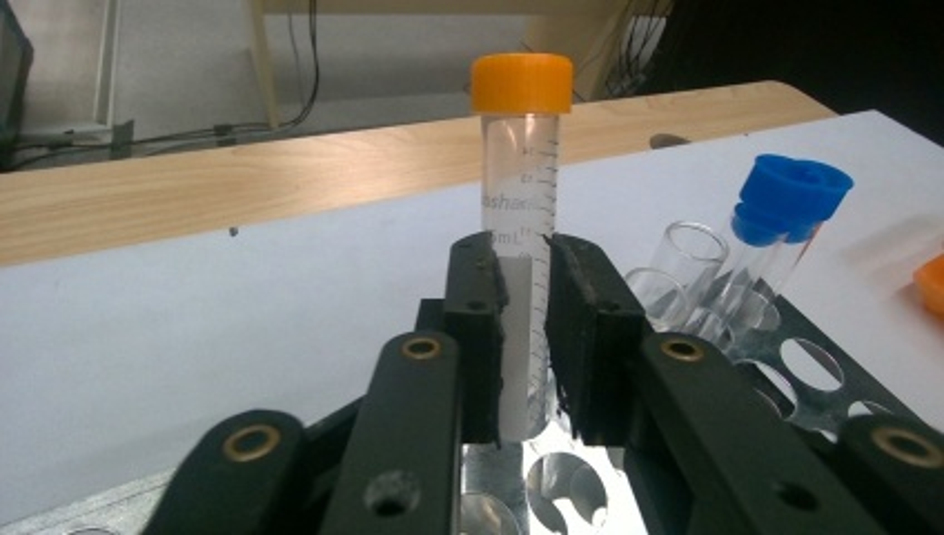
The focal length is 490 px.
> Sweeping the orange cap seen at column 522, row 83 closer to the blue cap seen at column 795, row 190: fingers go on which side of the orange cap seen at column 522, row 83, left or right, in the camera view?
Left.
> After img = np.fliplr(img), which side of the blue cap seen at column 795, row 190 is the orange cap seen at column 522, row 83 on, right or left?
Right.
